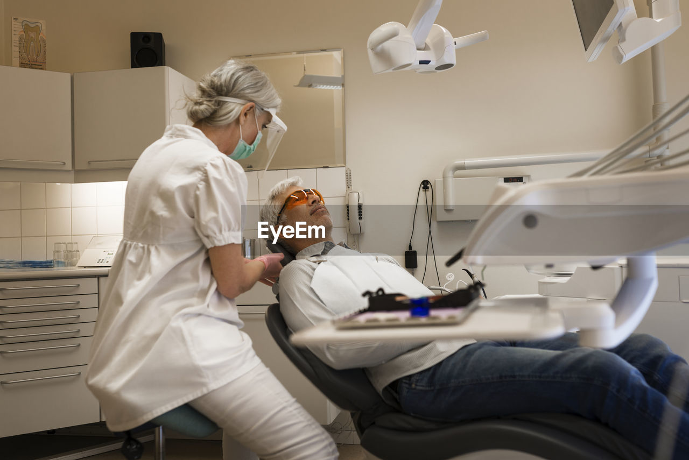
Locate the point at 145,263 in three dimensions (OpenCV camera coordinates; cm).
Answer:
(-49, 8, 133)

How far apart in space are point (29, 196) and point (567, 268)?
10.5 feet

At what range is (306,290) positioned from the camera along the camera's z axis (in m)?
1.59

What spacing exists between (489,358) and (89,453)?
2.51 metres

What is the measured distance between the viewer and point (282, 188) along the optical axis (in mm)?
2178

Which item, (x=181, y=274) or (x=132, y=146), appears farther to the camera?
(x=132, y=146)

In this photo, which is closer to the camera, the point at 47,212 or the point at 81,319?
the point at 81,319

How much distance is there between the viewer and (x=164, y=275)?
1.32m

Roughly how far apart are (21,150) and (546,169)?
9.69ft

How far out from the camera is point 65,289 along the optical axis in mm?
2711

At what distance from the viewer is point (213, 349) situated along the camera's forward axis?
4.18 feet

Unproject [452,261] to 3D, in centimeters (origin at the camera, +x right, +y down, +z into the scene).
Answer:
(20, 6, 98)

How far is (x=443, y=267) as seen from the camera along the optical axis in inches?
123

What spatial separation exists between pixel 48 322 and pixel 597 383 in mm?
2545

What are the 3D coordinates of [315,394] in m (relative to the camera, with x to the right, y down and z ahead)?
(-0.15, 0.84, 2.78)

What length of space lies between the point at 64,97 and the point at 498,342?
2.82 metres

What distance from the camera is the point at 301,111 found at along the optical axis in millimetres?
3324

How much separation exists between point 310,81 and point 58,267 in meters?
1.89

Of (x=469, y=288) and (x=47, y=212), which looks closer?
(x=469, y=288)

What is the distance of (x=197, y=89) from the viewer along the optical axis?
163cm

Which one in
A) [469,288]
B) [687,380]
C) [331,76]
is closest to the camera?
[469,288]

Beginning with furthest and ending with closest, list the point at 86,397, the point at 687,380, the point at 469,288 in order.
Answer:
the point at 86,397, the point at 687,380, the point at 469,288

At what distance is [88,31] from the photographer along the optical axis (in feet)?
11.7
